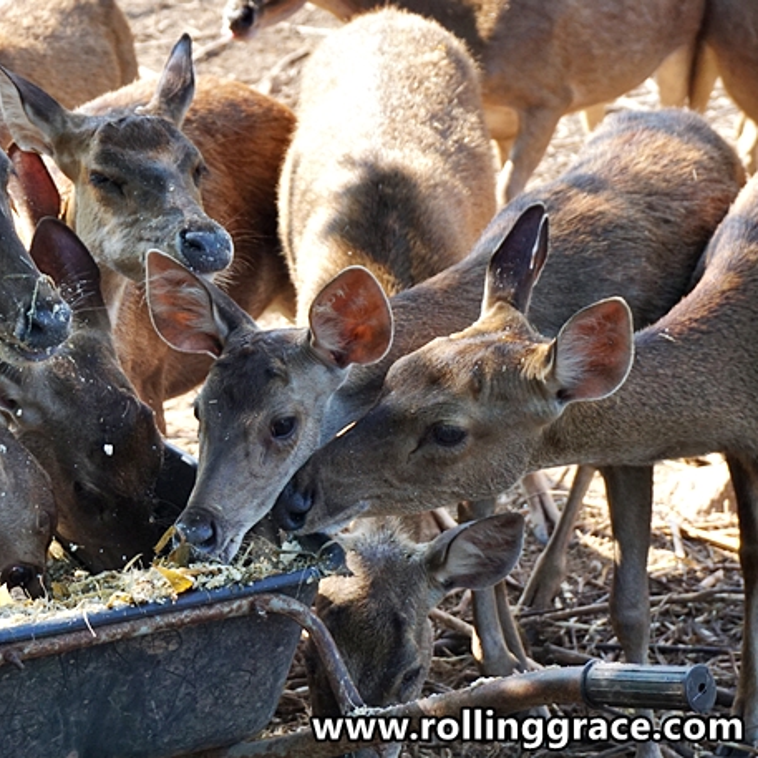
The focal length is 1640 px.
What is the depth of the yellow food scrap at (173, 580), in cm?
366.4
